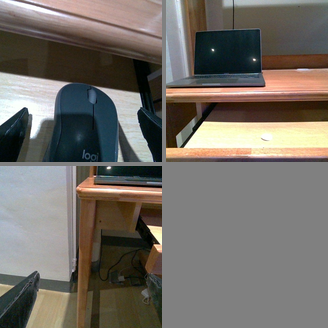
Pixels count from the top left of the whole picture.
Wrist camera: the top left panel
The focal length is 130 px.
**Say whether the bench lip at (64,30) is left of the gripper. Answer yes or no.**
yes

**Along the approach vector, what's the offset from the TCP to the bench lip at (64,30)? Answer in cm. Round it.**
roughly 1 centimeter

